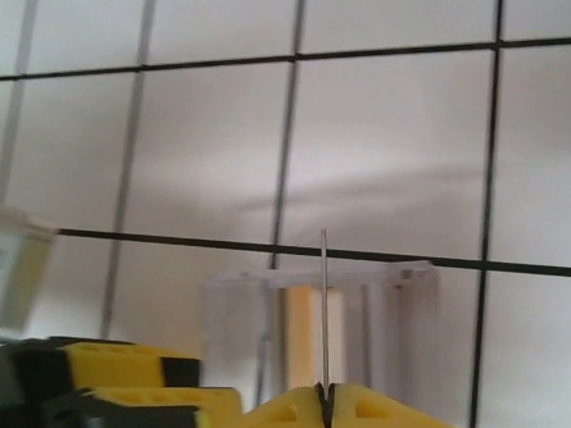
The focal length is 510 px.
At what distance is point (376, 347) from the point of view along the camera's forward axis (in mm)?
224

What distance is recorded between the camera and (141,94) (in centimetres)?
30.4

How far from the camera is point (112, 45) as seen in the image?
0.319m

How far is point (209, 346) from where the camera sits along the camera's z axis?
0.261m

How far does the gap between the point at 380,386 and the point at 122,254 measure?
0.529ft

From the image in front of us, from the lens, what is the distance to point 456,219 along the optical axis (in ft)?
0.725

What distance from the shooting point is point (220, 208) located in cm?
27.1

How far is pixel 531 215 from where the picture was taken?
0.209 metres

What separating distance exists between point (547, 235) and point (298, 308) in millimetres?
116

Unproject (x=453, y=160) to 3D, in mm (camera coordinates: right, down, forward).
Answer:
(76, -24, 225)

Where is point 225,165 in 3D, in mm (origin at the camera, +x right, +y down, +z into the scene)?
(-32, -25, 274)

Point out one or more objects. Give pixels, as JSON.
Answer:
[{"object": "box", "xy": [313, 308]}]

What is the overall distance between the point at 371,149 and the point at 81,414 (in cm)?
16.3

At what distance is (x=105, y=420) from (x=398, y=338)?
0.125 meters

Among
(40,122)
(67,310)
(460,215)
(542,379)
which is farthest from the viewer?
(40,122)

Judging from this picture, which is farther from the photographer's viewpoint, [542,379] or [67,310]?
[67,310]

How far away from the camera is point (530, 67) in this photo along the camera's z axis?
0.218 meters

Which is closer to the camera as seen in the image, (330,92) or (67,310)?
(330,92)
